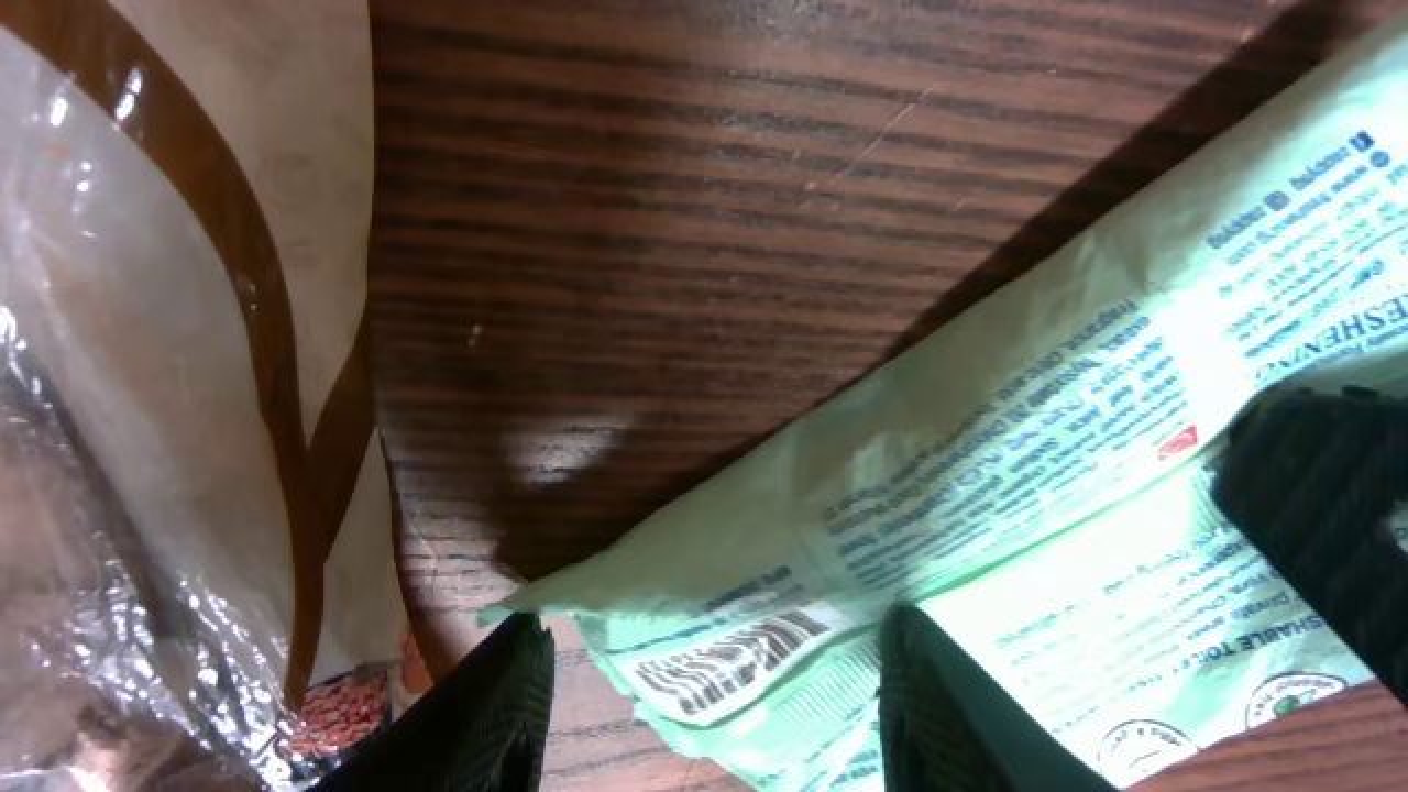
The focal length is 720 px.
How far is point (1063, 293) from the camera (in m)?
0.082
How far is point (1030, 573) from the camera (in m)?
0.095
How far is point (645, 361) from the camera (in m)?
0.091
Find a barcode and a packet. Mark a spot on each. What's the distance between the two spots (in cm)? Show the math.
Barcode: at (700, 674), depth ≈ 10.0 cm
Packet: at (984, 491), depth ≈ 8.7 cm
Offset across the image ≈ 4.4 cm
Depth offset = 10.0 − 8.7 = 1.3 cm
Total distance = √(offset across the image² + depth offset²) = √(4.4² + 1.3²) = 4.6 cm
